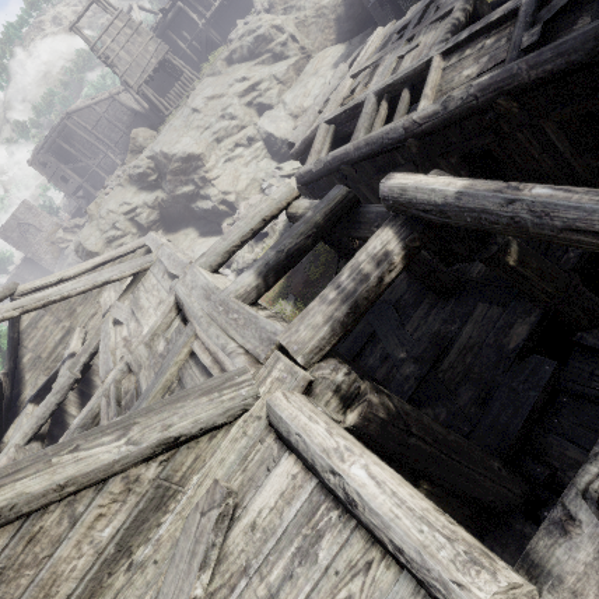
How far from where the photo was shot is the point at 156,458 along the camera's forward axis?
378cm

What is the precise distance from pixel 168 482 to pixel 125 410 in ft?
10.8

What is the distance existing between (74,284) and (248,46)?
769 inches

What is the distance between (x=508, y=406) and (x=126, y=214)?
78.2 ft

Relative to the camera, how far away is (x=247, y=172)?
76.1 ft

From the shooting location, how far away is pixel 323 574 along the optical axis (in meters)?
3.04

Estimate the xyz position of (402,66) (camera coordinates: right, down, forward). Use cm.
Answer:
(268, -621, 1169)

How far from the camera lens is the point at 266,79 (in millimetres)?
23851

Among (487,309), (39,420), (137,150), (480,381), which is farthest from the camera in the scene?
(137,150)

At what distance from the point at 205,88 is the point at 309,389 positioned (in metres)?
24.7

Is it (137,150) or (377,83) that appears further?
(137,150)

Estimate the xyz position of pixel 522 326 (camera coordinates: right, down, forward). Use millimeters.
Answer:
(2886, 320, 6254)

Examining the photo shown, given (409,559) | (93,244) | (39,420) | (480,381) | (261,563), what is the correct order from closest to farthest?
(409,559) < (261,563) < (480,381) < (39,420) < (93,244)

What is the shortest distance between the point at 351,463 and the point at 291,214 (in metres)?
5.97

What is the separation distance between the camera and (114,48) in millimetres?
27592

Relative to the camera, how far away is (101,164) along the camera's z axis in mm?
48502

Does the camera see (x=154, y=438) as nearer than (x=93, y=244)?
Yes

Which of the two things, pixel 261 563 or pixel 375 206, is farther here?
pixel 375 206

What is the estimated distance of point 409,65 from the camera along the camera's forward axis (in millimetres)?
11019

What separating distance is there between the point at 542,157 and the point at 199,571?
8.79m

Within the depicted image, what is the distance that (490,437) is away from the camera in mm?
5740

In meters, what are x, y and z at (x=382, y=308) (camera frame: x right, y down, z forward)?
(1.48, 0.13, 8.45)

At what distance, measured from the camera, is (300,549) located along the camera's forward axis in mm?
3232
